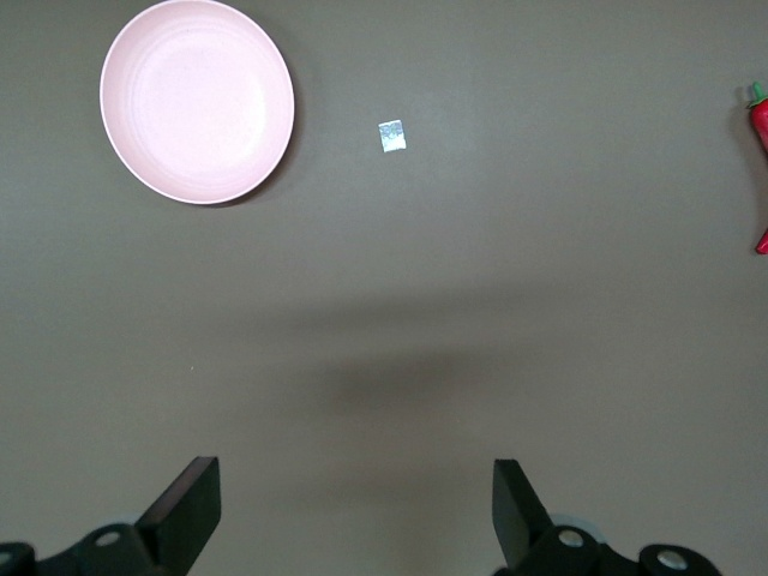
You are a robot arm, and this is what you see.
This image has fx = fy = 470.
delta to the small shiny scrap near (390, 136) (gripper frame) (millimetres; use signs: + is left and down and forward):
-13, -200, +350
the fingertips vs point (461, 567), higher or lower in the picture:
higher
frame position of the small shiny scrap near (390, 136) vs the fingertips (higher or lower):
higher
